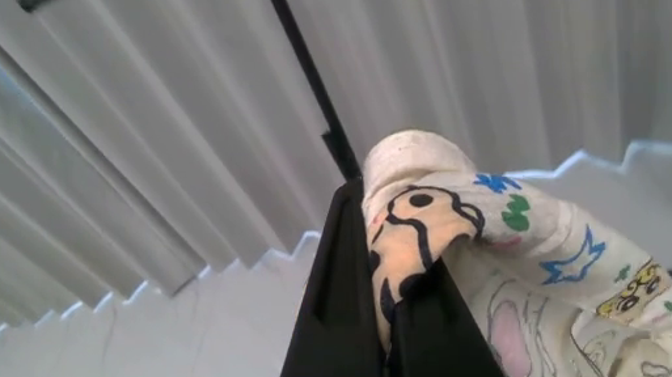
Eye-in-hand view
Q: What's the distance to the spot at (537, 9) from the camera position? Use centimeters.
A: 115.5
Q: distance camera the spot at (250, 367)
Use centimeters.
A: 135.5
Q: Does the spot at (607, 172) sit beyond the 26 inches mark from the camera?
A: yes
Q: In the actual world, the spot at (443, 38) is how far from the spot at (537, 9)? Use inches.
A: 9.9
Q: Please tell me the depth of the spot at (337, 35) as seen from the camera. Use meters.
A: 1.215
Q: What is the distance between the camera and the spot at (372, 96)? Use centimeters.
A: 132.4
